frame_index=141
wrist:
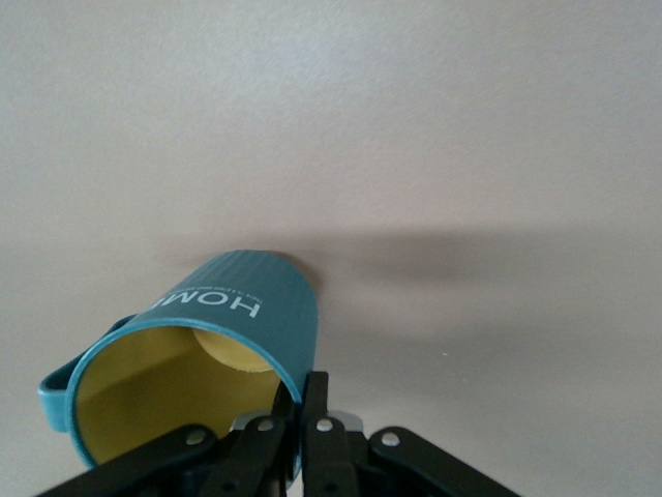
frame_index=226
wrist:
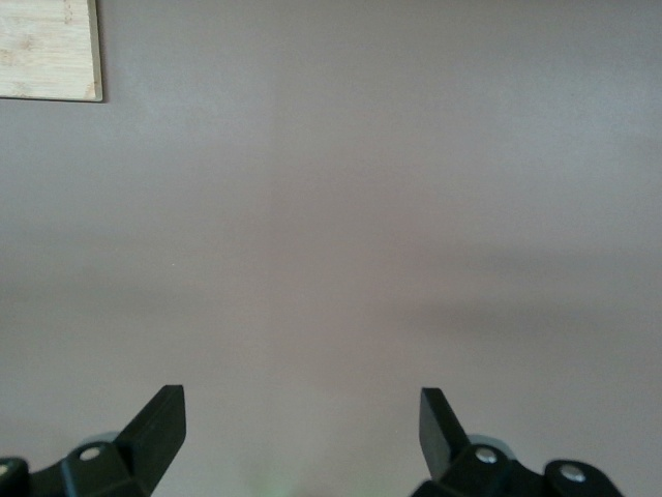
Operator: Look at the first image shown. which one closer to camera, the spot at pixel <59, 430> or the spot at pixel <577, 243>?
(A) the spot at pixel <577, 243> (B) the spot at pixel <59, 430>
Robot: (B) the spot at pixel <59, 430>
